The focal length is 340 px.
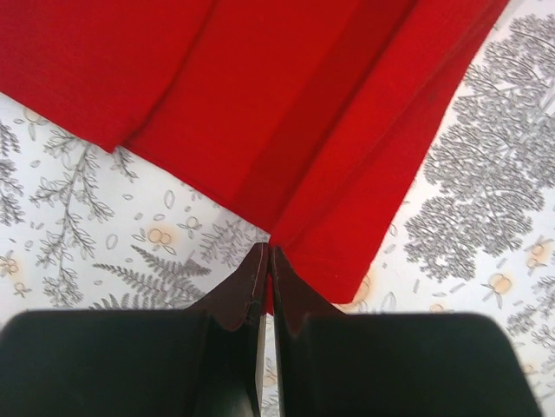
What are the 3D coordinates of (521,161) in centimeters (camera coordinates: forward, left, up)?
(19.5, -14.6, 2.9)

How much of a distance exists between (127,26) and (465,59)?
177mm

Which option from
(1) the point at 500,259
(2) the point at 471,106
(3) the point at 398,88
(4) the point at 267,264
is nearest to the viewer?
(4) the point at 267,264

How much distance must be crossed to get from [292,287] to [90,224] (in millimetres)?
156

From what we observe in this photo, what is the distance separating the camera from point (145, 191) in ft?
0.65

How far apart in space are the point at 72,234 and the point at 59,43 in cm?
10.5

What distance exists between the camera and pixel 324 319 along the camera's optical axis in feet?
0.11

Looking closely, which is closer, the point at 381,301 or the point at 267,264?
the point at 267,264

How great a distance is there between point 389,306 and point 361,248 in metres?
0.05

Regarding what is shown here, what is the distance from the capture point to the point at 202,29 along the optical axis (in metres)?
0.17

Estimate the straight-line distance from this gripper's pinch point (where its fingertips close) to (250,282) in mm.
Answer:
51

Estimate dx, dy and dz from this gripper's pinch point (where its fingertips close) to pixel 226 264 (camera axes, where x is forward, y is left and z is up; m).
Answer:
(0.060, 0.026, -0.014)

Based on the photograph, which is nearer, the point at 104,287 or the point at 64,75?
the point at 64,75

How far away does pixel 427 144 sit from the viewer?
18.9 cm

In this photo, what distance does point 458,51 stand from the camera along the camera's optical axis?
0.18 meters

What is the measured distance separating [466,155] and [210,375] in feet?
0.67

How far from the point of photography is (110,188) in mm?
196

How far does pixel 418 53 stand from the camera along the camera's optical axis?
161mm

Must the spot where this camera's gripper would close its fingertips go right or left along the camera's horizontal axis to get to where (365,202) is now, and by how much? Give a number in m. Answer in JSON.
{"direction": "right", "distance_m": 0.055}

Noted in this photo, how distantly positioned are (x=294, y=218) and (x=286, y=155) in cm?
4.3

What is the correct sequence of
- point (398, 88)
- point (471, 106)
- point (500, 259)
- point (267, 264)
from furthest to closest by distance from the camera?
point (500, 259)
point (471, 106)
point (398, 88)
point (267, 264)

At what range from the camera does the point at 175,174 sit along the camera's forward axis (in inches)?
7.61

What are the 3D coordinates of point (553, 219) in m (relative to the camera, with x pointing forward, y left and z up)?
(0.205, -0.172, -0.005)

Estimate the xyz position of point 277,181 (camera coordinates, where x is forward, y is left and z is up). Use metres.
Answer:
(0.194, -0.004, 0.017)

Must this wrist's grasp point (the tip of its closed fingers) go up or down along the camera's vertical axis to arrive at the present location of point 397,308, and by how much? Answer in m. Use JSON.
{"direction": "down", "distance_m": 0.045}

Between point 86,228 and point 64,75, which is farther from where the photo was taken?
point 86,228

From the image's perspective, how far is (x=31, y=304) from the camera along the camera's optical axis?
8.43 inches
